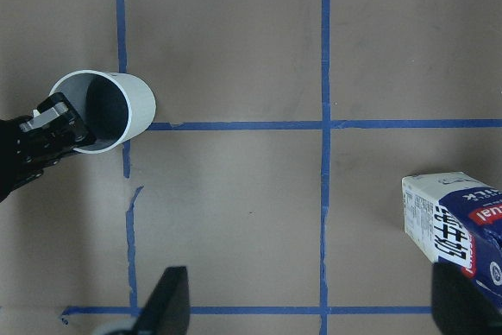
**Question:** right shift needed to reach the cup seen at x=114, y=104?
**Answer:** Nope

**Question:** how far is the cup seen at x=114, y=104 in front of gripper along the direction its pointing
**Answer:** Roughly 33.5 cm ahead of the tips.

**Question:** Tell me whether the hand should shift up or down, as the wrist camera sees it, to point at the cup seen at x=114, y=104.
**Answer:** Camera frame says up.

